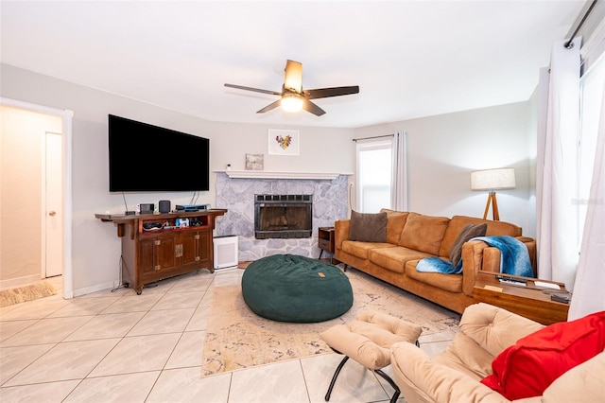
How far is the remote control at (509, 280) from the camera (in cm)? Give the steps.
Edges: (496, 277), (527, 280)
Physical size across the line of sight ~ 25.4 cm
Apparent size = sqrt((527 - 496)**2 + (280 - 277)**2) = 31 px
Focal length ~ 260 px
Depth = focal length * physical size / apparent size = 260 * 25.4 / 31 = 213.0 cm
